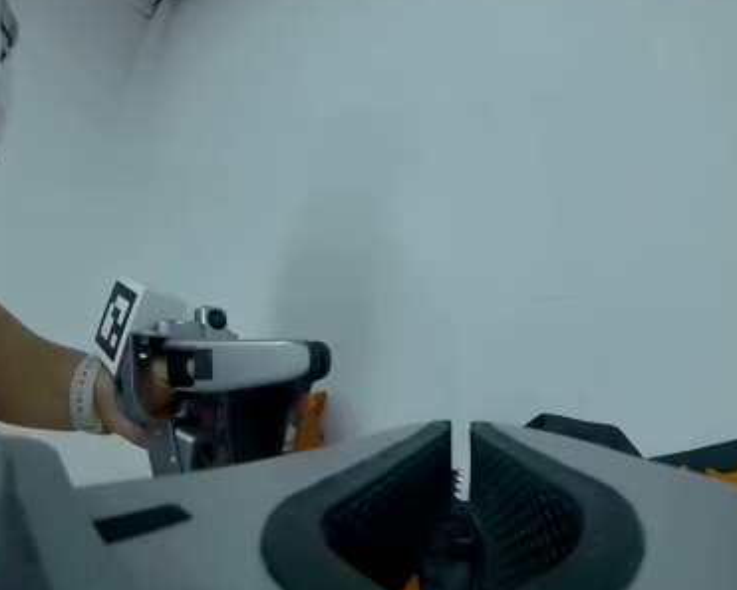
Tell me the depth offset from the point at column 702, row 195 to the point at column 400, row 60. Answer in a sentence.
=> The gap is 29 centimetres.
Estimate the depth separation of the point at column 354, row 76 relative to the point at column 575, row 406. Tell me briefly.
=> Around 18 centimetres deeper.
Is the point at column 648, row 201 more than 89 centimetres from where the picture was taken? Reply YES or NO.
=> NO
How far away from the viewer does the point at column 541, row 132 sit? Tell me briefly.
=> Around 48 centimetres.
Give the depth of the point at column 497, row 207 relative to the camera. Tell me briefly.
=> About 54 centimetres.
Work out how far the point at column 354, row 76 is from the point at column 702, row 195. Answer in a sentence.
=> The distance is about 86 centimetres.
